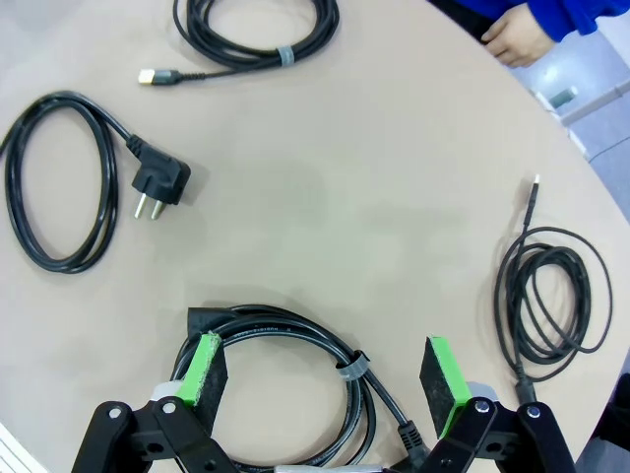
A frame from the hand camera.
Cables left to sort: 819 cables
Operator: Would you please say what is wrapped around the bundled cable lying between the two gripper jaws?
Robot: A grey tie is wrapped around the bundled black cable between the jaws.
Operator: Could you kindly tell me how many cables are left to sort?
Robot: There are 819 cables left to sort.
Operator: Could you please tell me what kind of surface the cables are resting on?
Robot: The cables are resting on a light beige tabletop with a curved edge.
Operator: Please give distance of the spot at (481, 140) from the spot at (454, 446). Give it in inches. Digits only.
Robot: 11.7
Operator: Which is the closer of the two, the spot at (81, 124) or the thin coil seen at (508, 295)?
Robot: spot at (81, 124)
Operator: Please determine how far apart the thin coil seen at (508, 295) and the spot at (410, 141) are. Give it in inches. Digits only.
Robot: 6.3
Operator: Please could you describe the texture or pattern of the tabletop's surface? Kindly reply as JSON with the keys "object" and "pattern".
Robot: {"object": "tabletop", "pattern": "plain and smooth"}
